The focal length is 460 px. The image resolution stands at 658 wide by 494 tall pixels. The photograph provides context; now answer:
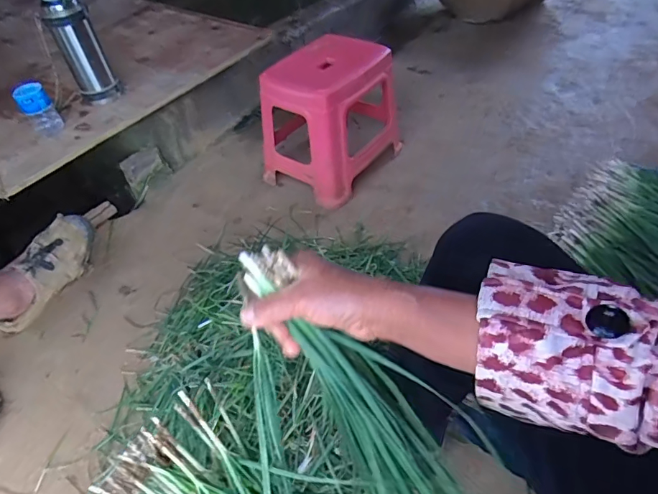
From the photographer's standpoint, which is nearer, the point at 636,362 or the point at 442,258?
the point at 636,362

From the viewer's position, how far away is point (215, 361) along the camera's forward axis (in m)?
0.747

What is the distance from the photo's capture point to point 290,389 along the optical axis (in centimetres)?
77.7

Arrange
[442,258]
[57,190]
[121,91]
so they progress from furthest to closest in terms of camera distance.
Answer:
1. [57,190]
2. [121,91]
3. [442,258]

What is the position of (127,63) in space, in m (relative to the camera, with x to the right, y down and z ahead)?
(-0.621, -0.565, 1.403)

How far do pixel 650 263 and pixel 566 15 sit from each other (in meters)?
1.874

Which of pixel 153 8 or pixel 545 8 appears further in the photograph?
pixel 545 8

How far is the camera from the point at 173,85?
1272 mm

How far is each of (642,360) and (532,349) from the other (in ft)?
0.216

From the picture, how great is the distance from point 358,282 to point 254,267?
8.9 cm

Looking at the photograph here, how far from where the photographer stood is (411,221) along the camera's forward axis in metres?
1.170

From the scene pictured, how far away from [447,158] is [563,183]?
32.1 centimetres

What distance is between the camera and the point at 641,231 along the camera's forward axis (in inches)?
31.27

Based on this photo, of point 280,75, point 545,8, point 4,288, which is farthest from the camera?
point 545,8

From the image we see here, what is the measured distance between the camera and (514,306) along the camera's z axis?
0.334 m

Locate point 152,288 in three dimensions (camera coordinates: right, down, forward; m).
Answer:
(-0.416, 0.097, 1.074)

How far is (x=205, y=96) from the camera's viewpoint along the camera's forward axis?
144.2 centimetres

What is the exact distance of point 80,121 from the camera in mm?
1175

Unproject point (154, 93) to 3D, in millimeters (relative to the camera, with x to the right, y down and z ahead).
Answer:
(-485, -427, 1267)

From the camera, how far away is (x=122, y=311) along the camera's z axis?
3.359ft

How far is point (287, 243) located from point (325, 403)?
0.459m

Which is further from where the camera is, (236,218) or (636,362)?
(236,218)

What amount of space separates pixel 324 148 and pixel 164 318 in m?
0.549
